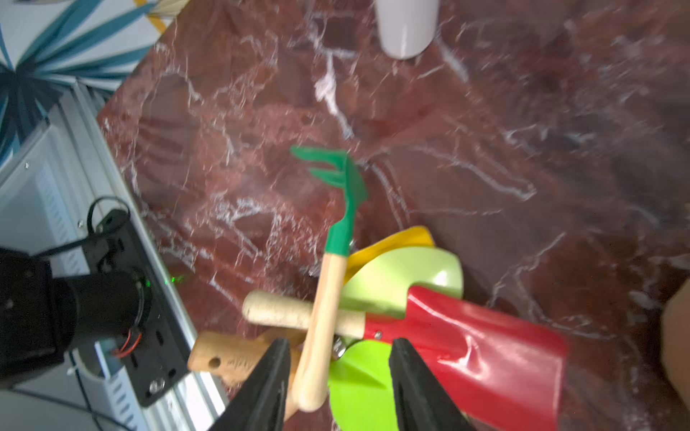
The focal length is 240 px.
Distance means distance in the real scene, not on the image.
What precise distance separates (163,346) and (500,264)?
0.321 m

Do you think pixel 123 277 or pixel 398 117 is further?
pixel 123 277

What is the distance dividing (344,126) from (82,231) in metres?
0.360

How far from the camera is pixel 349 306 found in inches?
7.44

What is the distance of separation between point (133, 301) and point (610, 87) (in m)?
0.440

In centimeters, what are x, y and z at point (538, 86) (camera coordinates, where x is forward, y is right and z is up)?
(18.5, 15.2, 9.0)

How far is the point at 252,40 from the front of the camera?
26.8cm

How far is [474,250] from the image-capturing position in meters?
0.186

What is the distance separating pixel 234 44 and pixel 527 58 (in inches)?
11.33

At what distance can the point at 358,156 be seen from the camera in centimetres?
22.0

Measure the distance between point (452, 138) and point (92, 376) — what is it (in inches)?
17.69

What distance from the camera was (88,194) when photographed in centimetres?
31.6

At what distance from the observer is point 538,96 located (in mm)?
184

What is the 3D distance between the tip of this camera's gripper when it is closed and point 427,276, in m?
0.098

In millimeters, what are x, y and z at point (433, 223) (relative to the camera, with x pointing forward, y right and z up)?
(197, 77, -9)

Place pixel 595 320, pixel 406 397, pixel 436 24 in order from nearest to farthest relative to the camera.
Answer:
pixel 406 397 < pixel 595 320 < pixel 436 24

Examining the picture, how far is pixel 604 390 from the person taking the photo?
0.157m

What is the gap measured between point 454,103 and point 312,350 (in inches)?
8.14

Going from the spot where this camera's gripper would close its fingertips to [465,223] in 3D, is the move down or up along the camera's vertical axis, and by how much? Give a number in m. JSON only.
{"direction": "up", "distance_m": 0.042}

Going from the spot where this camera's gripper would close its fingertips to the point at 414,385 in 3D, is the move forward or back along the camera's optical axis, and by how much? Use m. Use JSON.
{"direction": "back", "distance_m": 0.025}

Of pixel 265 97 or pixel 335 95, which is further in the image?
pixel 265 97

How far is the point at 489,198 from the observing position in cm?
18.7

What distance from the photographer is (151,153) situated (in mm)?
295

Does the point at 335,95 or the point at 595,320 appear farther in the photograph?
the point at 335,95

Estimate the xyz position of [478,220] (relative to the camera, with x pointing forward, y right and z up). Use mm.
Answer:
(187, 108, -6)

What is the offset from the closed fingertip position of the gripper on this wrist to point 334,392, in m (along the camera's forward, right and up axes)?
(0.085, -0.004, -0.075)

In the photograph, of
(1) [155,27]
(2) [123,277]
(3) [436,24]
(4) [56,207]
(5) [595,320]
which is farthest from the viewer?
(1) [155,27]
